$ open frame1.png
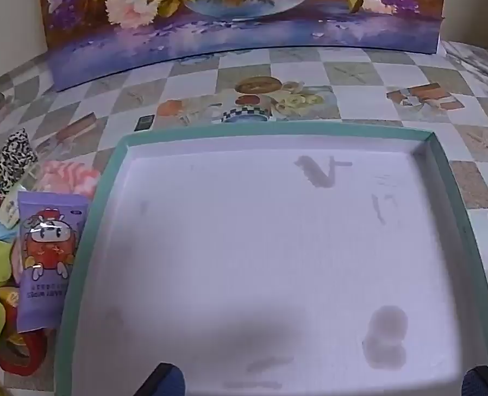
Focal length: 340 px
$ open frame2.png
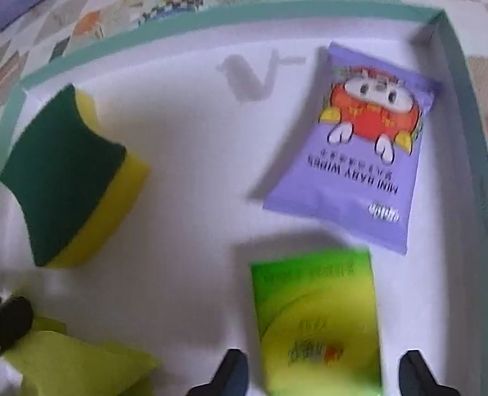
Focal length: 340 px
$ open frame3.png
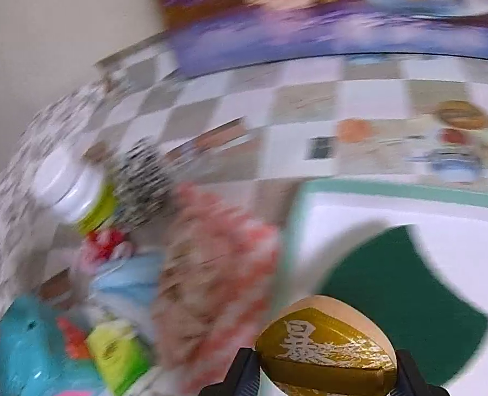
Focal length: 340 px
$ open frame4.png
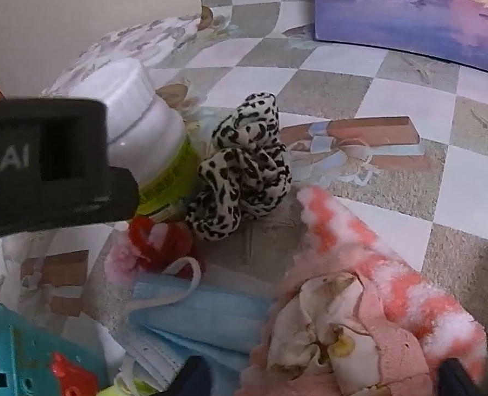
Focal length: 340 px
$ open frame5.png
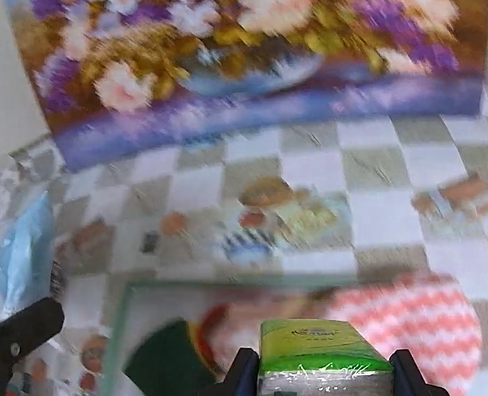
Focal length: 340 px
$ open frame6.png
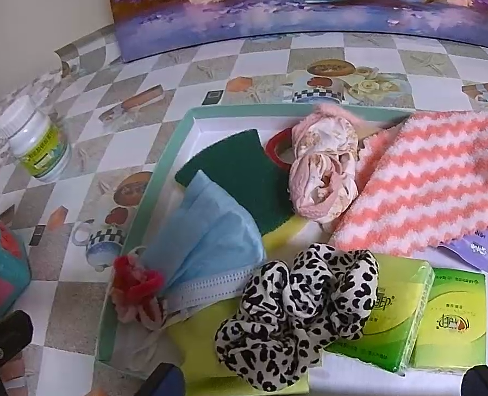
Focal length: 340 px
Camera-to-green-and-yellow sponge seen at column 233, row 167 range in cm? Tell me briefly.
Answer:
Somewhere near 24.9 centimetres.
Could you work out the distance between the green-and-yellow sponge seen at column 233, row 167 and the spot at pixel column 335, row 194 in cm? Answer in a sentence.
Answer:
They're about 9.0 centimetres apart.
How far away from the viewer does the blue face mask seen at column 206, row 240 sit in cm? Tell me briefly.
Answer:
Somewhere near 19.6 centimetres.
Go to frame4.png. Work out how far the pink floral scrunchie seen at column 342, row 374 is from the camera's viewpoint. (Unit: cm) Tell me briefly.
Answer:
Around 9.2 centimetres.
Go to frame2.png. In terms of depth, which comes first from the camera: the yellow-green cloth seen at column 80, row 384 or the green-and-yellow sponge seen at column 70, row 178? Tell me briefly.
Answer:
Looks like the yellow-green cloth.
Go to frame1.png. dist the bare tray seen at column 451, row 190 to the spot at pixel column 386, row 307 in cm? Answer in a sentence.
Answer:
My estimate is 11.6 centimetres.
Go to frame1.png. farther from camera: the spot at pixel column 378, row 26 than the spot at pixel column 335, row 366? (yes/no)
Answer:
yes
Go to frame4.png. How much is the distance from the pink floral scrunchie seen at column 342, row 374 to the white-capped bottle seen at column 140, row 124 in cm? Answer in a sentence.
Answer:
The distance is about 13.0 centimetres.
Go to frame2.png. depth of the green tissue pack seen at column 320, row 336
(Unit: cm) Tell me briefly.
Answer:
Depth: 10.9 centimetres.
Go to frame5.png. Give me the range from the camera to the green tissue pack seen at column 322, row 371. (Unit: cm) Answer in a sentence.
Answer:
The green tissue pack seen at column 322, row 371 sits about 9.3 centimetres away.
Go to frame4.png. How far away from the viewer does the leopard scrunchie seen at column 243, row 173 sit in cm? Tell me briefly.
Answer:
Roughly 16.3 centimetres.
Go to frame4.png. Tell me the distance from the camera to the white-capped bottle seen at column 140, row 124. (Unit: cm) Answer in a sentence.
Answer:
The depth is 14.4 centimetres.
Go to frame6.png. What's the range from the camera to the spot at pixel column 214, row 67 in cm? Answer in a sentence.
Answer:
Its depth is about 40.9 centimetres.
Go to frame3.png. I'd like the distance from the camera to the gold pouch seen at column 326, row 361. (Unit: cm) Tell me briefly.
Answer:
Around 9.1 centimetres.
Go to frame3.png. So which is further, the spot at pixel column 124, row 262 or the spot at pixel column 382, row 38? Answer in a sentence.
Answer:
The spot at pixel column 382, row 38 is the farther one.
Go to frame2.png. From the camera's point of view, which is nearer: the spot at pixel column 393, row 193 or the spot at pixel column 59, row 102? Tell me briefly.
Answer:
The spot at pixel column 393, row 193.
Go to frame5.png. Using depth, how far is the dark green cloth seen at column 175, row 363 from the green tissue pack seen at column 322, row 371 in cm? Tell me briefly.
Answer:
About 18.0 centimetres.
